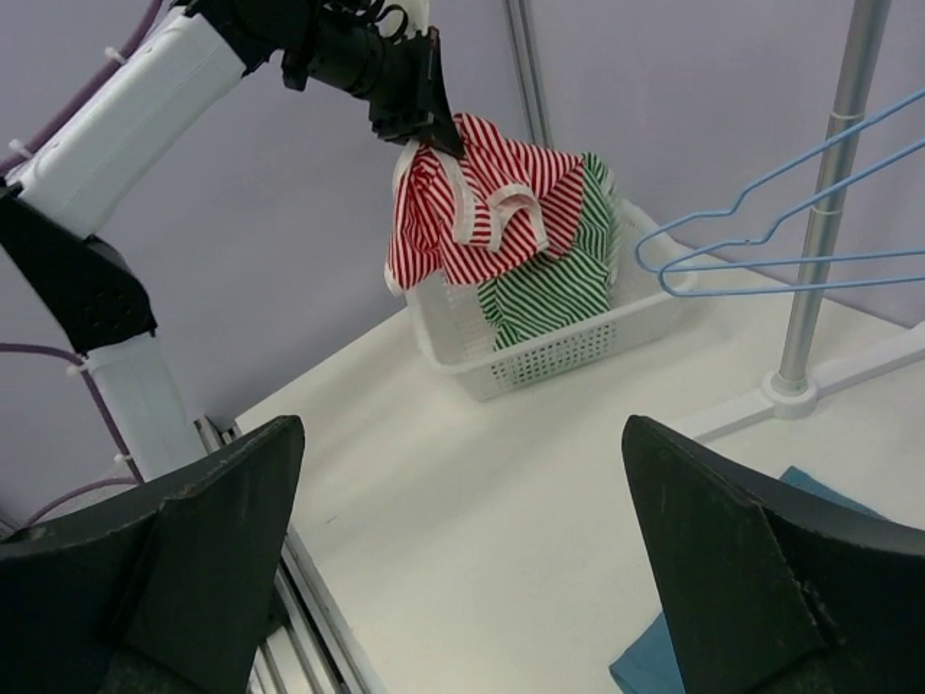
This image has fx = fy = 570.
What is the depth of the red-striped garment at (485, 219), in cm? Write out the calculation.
True span ≈ 17.0 cm
Edge pixels: (480, 281), (493, 125)
Span in pixels = sqrt((493 - 480)^2 + (281 - 125)^2) = 157 px
Distance from the camera = focal length * true span / span in pixels = 570 * 17.0 / 157 = 61.7 cm
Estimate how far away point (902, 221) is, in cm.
60.3
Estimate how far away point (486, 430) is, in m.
0.720
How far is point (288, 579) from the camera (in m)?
0.639
